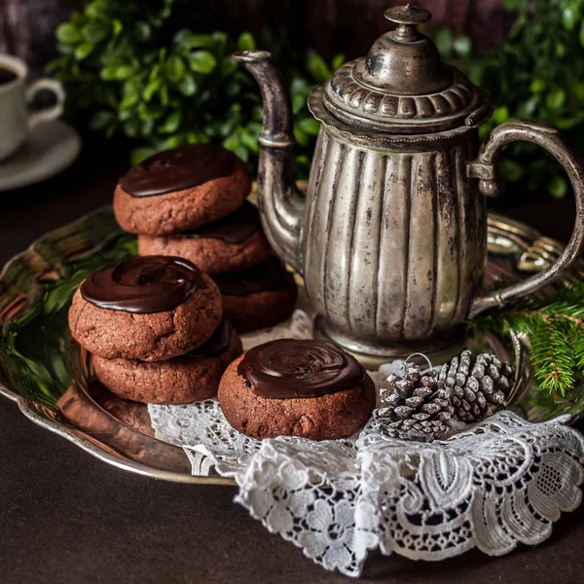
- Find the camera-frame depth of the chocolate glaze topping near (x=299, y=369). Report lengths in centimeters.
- Measured from the camera, the chocolate glaze topping near (x=299, y=369) is 58.0 centimeters away.
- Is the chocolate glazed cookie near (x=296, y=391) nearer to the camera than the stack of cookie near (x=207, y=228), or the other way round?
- Checking the stack of cookie near (x=207, y=228) against the chocolate glazed cookie near (x=296, y=391), the one with less depth is the chocolate glazed cookie.
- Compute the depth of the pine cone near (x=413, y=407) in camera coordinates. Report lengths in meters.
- The range from the camera to the pine cone near (x=413, y=407) is 0.583 meters.
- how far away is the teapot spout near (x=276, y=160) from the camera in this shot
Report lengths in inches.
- The teapot spout near (x=276, y=160) has a depth from the camera of 25.1 inches.
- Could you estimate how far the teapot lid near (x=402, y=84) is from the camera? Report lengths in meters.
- The teapot lid near (x=402, y=84) lies at roughly 0.581 meters from the camera.
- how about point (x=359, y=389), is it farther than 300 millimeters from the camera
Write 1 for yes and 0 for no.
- 1
